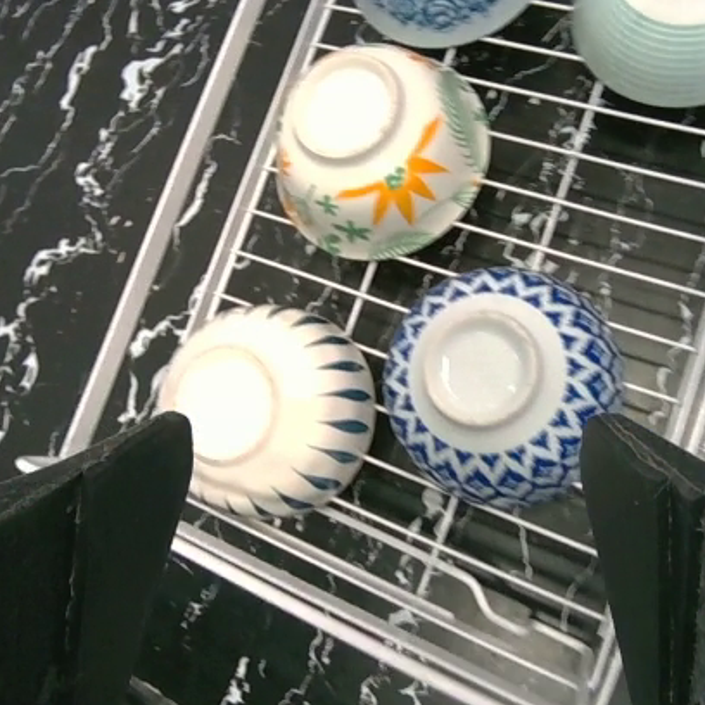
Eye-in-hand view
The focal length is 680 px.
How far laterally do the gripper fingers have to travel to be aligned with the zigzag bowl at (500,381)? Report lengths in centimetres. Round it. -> 4 right
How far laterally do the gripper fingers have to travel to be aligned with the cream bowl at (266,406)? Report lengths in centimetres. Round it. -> 6 left
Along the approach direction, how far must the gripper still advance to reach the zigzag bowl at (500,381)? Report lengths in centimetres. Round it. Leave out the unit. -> 8
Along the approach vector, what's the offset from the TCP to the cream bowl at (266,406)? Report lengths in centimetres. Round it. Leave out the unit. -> 9
